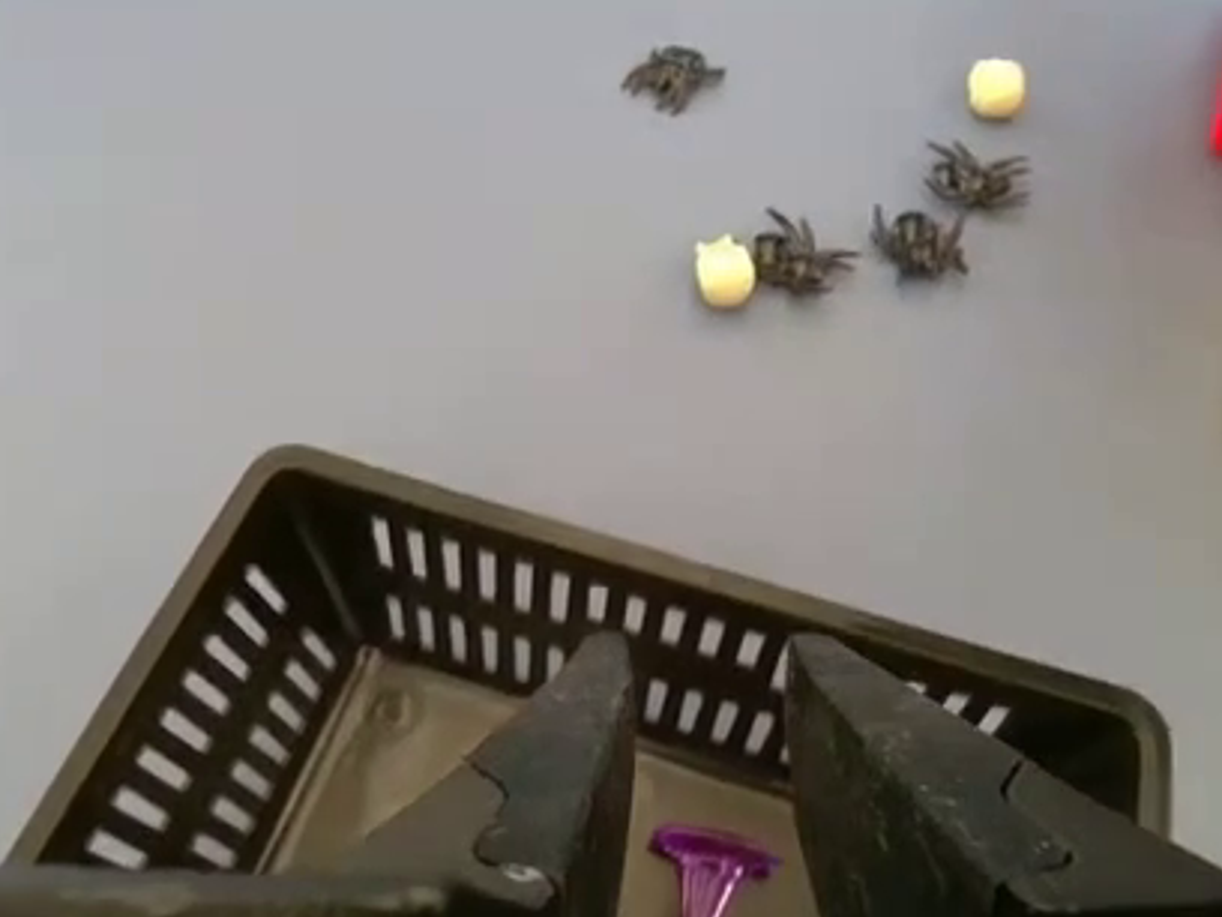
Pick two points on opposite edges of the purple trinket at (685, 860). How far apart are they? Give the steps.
Physical span ≈ 1.8 cm
Edge pixels: (655, 835), (732, 901)
Span in the image = sqrt((732 - 655)^2 + (901 - 835)^2) = 101 px
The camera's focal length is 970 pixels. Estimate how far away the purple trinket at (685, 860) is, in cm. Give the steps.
Distance from the camera = focal length * physical span / span in the image = 970 * 1.8 / 101 = 17.3 cm
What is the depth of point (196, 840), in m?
0.165
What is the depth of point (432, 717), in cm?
19.7
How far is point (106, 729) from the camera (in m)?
0.142
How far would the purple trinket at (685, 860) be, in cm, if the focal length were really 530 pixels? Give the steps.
Distance from the camera = focal length * physical span / span in the image = 530 * 1.8 / 101 = 9.4 cm
